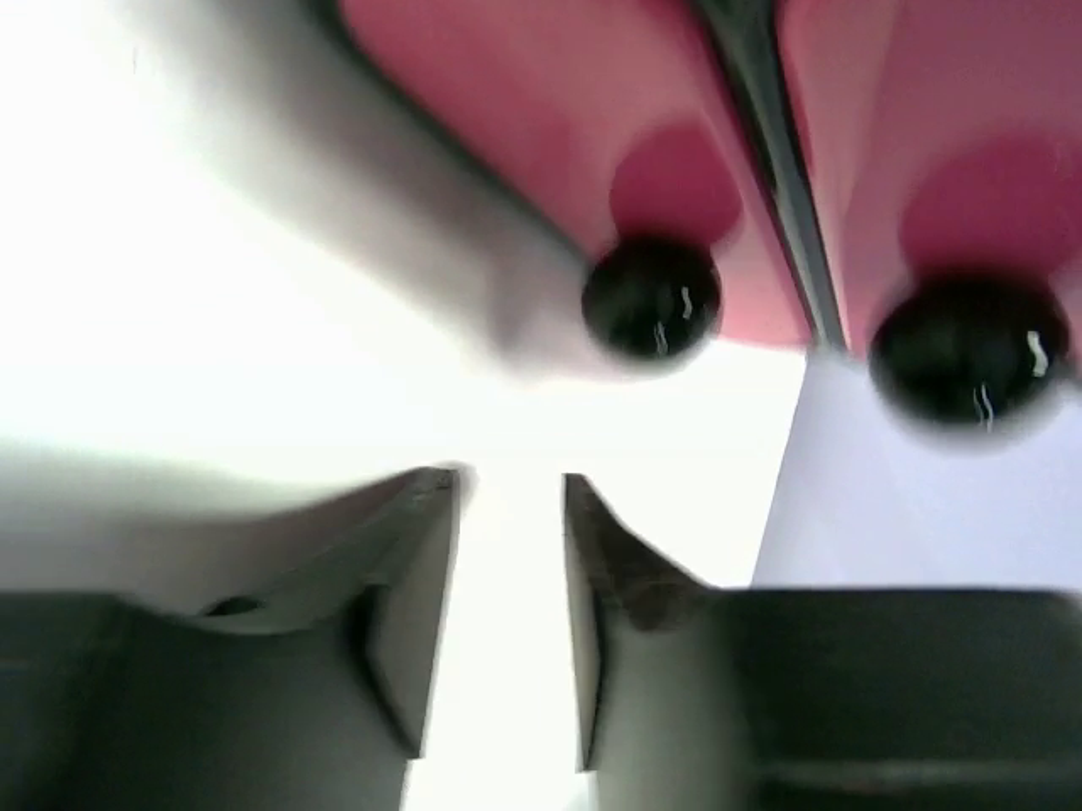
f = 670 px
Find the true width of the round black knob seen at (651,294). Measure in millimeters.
30 mm.
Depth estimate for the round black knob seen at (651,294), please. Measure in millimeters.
137 mm.
